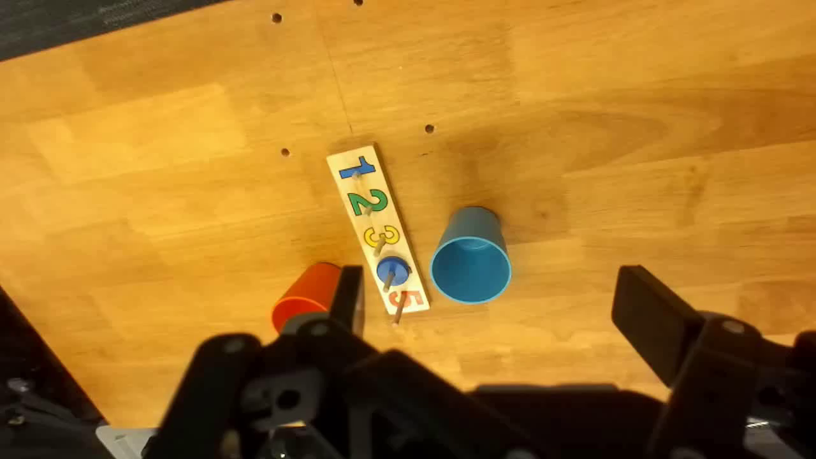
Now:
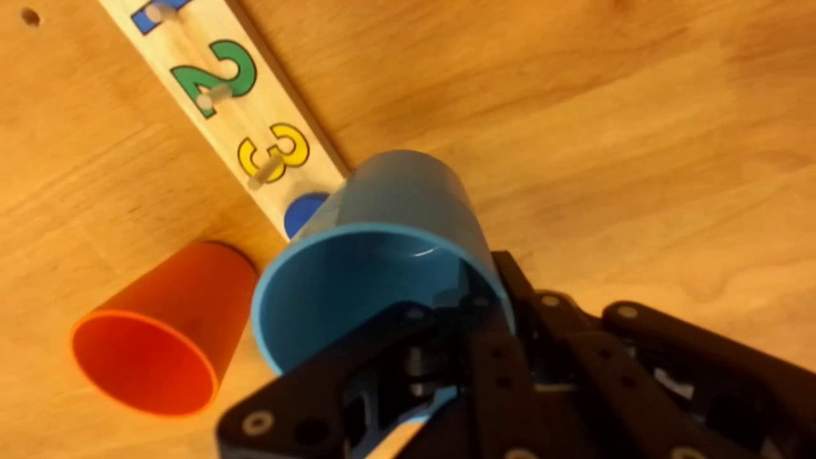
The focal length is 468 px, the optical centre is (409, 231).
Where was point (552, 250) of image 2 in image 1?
[497, 303]
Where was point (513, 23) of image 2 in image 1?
[501, 212]
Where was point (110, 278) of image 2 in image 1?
[263, 268]
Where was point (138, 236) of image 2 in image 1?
[291, 252]
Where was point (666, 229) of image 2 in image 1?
[549, 305]
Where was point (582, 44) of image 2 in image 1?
[527, 226]
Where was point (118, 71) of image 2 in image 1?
[317, 183]
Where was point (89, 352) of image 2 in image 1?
[274, 310]
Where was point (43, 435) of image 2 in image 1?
[167, 346]
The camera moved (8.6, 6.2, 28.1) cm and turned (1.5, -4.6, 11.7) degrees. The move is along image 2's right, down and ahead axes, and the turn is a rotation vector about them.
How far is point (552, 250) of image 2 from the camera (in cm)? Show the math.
Same point in image 1: (497, 303)
Lens distortion: small
With the camera's turn undone = (497, 303) rotated by (-1.5, 4.6, -11.7) degrees = (551, 293)
Disparity in y = 293 - 250 = 43 px
Pixels from centre = 293 - 231 = 62 px
Depth = (focal length * move down - pixels from centre * move ahead) / disparity = (468 * 6.2 - 62 * 28.1) / 43 = (2901.6 - 1742.2) / 43 = 1159.4 / 43 = 27.0 cm
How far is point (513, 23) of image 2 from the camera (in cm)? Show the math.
Same point in image 1: (501, 212)
Lens distortion: small
With the camera's turn undone = (501, 212) rotated by (-1.5, 4.6, -11.7) degrees = (536, 201)
Disparity in y = 201 - 23 = 178 px
Pixels from centre = 201 - 231 = -30 px
Depth = (focal length * move down - pixels from centre * move ahead) / disparity = (468 * 6.2 - (-30) * 28.1) / 178 = (2901.6 - (-843)) / 178 = 3744.6 / 178 = 21.0 cm
